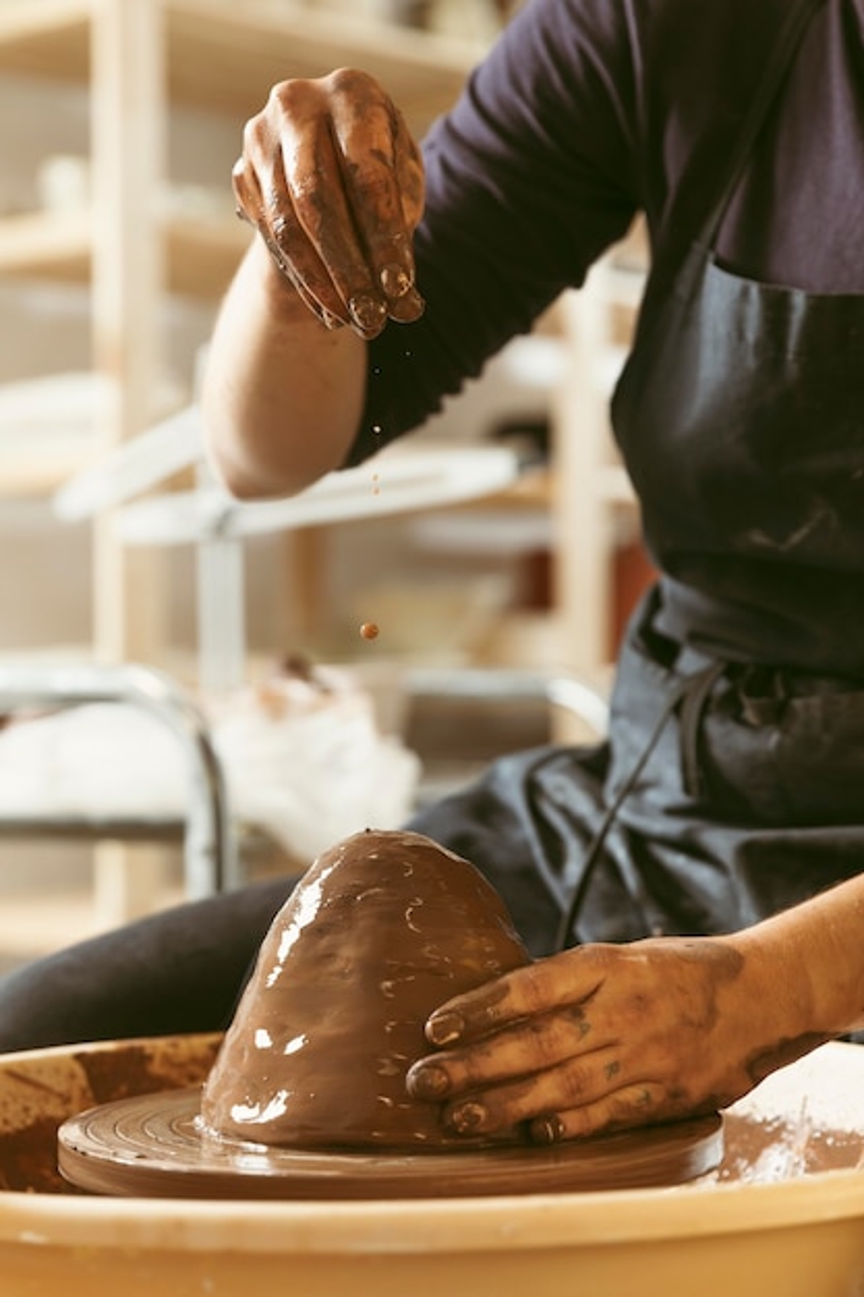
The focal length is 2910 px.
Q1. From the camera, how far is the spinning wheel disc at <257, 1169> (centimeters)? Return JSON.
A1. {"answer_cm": 122.2}

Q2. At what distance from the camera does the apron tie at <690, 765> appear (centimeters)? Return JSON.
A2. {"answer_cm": 161.2}

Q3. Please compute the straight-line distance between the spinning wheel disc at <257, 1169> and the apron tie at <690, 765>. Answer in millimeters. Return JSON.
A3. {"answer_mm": 471}

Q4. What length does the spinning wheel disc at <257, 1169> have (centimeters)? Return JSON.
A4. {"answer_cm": 27.9}

